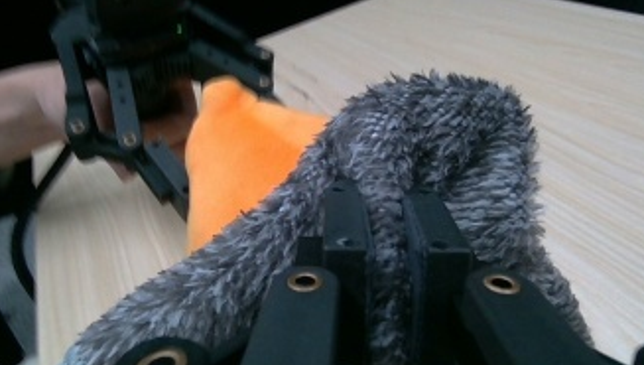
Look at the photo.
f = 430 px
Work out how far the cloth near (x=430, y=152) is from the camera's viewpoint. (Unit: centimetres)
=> ~9.9 centimetres
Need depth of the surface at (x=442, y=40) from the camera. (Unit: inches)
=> ~18.8 inches
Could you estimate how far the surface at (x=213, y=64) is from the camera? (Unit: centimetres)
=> ~22.5 centimetres
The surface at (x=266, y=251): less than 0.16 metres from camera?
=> yep
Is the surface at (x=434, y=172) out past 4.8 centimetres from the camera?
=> yep
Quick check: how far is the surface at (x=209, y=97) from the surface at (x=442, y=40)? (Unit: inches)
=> ~14.7 inches
